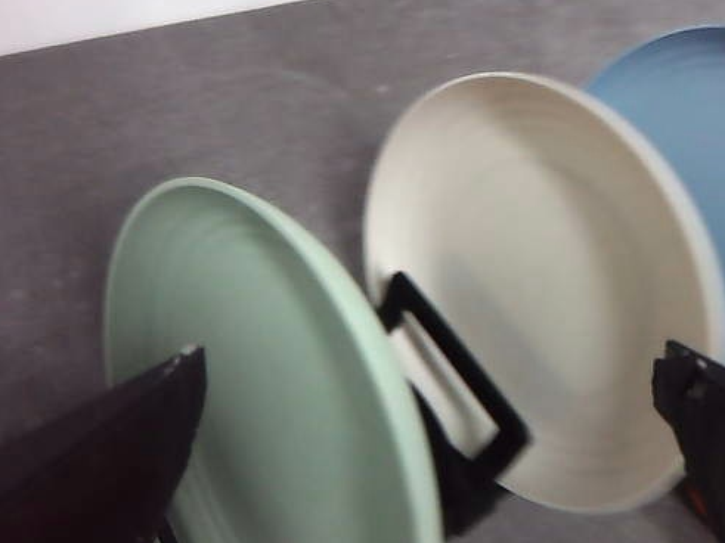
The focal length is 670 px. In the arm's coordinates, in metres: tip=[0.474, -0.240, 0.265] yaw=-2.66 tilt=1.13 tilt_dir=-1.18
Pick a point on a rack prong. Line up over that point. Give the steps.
Rack prong: at (454, 377)
Spot straight below the gripper: below the image
Gap right in the image ≈ 0.046 m
Gap up in the image ≈ 0.125 m
Image right, in the arm's axes = (cos(yaw), sin(yaw)) = (cos(-2.66), sin(-2.66)) = (-0.886, -0.463)
Image up, in the arm's axes = (-sin(yaw), cos(yaw)) = (0.463, -0.886)
Move = gap right · image right + gap up · image up = 0.046 · (-0.886, -0.463) + 0.125 · (0.463, -0.886) = (0.017, -0.132) m
Target = tip + move = (0.474, -0.240) + (0.017, -0.132) = (0.491, -0.372) m
Distance to move = √(0.017² + (-0.132)²) = 0.133 m
Lined up before moving (within 0.02 m)? 0.133 ≥ 0.02, so no
